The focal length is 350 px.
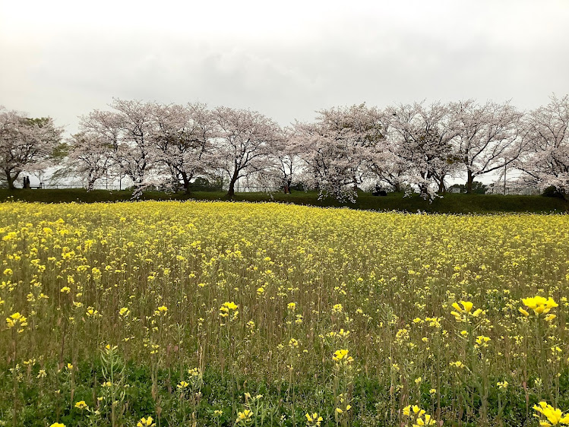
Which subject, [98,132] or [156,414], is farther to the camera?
[98,132]

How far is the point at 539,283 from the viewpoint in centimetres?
780

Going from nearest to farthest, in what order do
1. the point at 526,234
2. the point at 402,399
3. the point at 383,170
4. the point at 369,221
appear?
1. the point at 402,399
2. the point at 526,234
3. the point at 369,221
4. the point at 383,170

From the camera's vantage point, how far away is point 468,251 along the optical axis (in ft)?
35.9

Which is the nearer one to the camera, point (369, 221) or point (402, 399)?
point (402, 399)

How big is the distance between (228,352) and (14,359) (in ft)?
7.68

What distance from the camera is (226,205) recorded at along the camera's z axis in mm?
24973

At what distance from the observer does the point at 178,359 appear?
14.2 ft

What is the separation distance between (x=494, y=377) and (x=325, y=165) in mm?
36779

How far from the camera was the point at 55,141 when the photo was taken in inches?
1929

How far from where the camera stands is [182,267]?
694 centimetres

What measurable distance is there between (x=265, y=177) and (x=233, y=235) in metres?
36.7

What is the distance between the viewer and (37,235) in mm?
8928

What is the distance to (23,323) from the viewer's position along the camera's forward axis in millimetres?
3644

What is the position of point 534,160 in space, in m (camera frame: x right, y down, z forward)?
(26.16, -5.53, 36.88)

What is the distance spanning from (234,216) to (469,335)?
589 inches

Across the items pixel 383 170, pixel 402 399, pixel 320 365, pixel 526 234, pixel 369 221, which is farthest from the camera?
pixel 383 170

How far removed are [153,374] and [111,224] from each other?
11.1 meters

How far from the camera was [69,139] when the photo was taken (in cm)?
4550

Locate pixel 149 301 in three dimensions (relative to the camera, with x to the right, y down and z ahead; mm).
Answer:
(-2331, 1512, 6081)

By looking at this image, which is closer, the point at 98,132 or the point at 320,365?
the point at 320,365

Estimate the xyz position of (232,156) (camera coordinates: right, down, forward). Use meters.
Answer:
(-6.14, -6.72, 41.29)

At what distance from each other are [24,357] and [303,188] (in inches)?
1890
